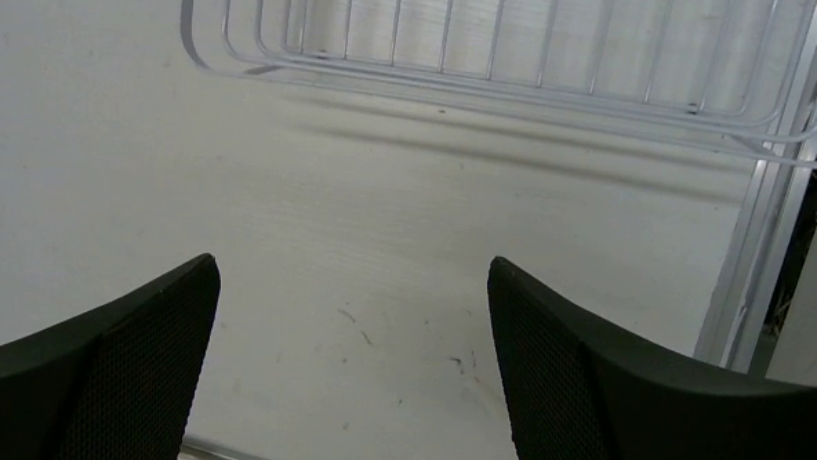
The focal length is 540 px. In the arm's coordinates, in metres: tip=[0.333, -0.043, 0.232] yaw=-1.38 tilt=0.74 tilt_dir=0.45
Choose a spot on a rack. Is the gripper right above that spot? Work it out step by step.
Rack: at (638, 3)
Where the gripper would land: (443, 177)
Gap right in the picture ~ 0.114 m
Gap up in the picture ~ 0.109 m
Picture right, in the arm's axes = (cos(yaw), sin(yaw)) = (cos(-1.38), sin(-1.38)) = (0.190, -0.982)
Picture up, in the arm's axes = (-sin(yaw), cos(yaw)) = (0.982, 0.190)
Move = gap right * picture right + gap up * picture up = 0.114 * (0.190, -0.982) + 0.109 * (0.982, 0.190) = (0.129, -0.091) m
New position = tip + move = (0.333, -0.043) + (0.129, -0.091) = (0.462, -0.134) m
Distance to move = sqrt(0.129**2 + (-0.091)**2) = 0.158 m
Lined up (within 0.02 m)? 0.158 >= 0.02, so no
